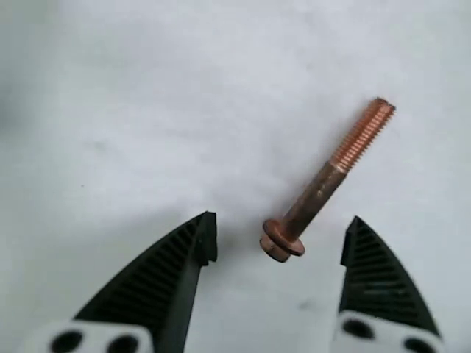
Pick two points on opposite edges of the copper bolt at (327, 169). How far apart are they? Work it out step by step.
Actual size ≈ 7.6 cm
Opposite edges: (271, 256), (373, 99)
Apparent size = √((373 - 271)² + (256 - 99)²) = 187 px
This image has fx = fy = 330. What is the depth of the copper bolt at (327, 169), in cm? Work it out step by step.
Depth = focal length × actual size / apparent size = 330 × 7.6 / 187 = 13.4 cm
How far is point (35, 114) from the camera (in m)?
0.121
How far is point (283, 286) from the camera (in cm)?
16.9
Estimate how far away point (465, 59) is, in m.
0.127
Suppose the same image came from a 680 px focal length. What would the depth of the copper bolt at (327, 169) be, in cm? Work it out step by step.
Depth = focal length × actual size / apparent size = 680 × 7.6 / 187 = 27.6 cm
